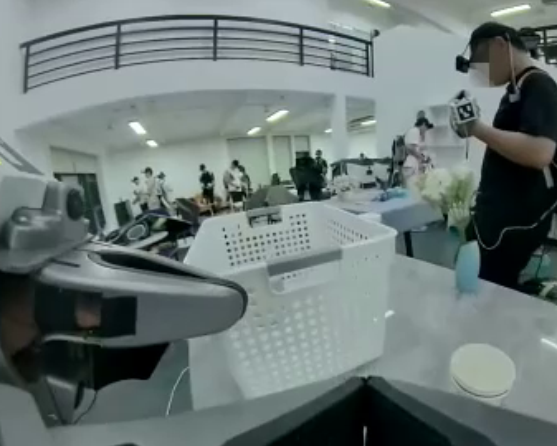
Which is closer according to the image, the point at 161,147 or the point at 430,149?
the point at 430,149

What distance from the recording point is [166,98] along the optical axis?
156.27 inches

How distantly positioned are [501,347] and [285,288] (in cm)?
37.3

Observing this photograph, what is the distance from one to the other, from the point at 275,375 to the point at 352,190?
1.662 m

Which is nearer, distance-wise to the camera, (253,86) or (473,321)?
(473,321)

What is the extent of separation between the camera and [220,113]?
16.010ft

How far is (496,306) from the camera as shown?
362 mm

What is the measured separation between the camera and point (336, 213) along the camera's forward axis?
1.548 feet

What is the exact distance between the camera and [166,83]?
378.1 centimetres

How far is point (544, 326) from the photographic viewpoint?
0.260m

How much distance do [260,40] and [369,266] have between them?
4.879 m

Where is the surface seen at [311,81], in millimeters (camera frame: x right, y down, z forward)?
(453, -2554, 4337)

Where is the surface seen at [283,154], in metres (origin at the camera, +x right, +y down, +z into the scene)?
(0.070, -1.497, 5.611)

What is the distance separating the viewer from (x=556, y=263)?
4.832ft

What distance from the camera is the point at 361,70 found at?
4.524 m

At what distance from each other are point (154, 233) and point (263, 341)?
2084 millimetres

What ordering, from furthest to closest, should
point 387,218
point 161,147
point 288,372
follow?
point 161,147 → point 387,218 → point 288,372

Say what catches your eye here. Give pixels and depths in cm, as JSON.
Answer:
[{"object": "cup", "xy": [481, 369], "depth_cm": 17.0}]
